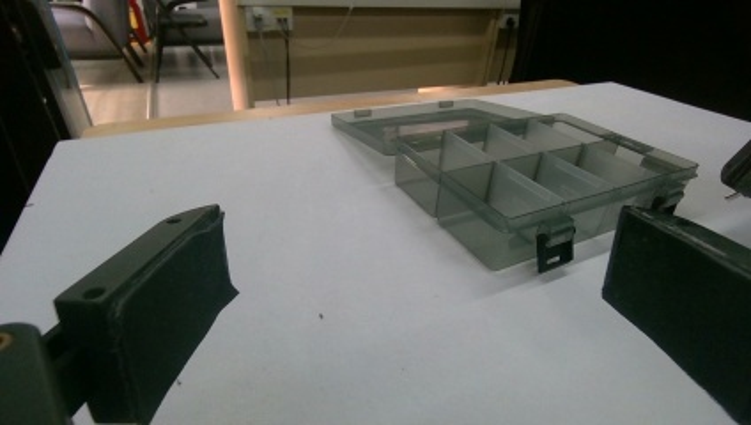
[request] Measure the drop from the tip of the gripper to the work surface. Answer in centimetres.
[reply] about 10.0 centimetres
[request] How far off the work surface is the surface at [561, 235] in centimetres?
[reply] about 2.9 centimetres
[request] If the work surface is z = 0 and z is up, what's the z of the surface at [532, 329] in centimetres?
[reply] about 0.0 centimetres
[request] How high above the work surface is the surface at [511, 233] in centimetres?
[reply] about 3.6 centimetres
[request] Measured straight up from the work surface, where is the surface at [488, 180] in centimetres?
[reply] about 3.0 centimetres
